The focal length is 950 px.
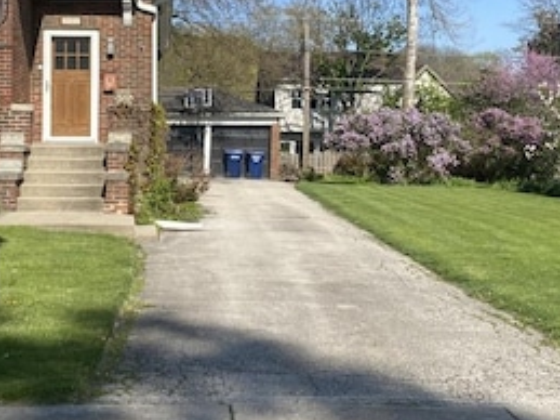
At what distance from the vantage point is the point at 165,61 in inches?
1890

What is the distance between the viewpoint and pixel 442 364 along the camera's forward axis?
6.46 metres

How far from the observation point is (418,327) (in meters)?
7.57

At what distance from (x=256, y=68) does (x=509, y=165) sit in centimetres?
2521

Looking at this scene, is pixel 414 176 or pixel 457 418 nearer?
pixel 457 418

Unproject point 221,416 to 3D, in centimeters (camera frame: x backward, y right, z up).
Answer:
(-515, -32, -109)

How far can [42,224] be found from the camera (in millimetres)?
12749

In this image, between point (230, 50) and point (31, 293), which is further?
point (230, 50)

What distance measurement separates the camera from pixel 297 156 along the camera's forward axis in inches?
1746

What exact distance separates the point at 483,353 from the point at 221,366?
1866 millimetres

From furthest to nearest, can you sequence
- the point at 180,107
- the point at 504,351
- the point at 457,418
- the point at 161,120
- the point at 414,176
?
the point at 180,107 → the point at 414,176 → the point at 161,120 → the point at 504,351 → the point at 457,418

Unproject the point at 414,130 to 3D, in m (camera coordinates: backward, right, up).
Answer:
(-33.25, 4.60, 2.76)

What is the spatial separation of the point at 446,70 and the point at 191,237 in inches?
2249

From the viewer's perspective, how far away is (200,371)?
6047 millimetres

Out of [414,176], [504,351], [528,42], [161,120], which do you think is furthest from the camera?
[528,42]

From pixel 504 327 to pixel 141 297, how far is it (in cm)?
305

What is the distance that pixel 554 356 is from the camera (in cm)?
679

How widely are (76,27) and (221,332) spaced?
10.9 metres

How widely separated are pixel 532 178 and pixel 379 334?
26.7m

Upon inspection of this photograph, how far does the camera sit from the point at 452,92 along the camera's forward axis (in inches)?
1657

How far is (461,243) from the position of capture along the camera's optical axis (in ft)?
42.9

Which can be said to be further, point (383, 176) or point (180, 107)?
point (180, 107)

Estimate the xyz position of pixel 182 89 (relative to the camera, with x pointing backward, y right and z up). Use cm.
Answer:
(-4470, -464, 572)
